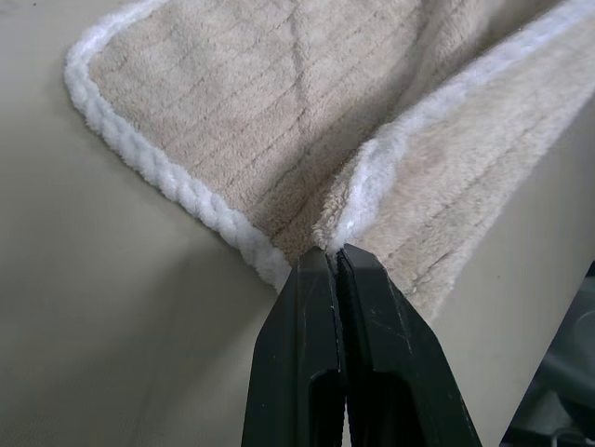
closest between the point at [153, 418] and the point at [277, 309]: The point at [277, 309].
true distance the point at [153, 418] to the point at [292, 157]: 9cm.
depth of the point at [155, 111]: 13cm.
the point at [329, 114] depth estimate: 14cm.
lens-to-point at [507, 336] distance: 13cm.
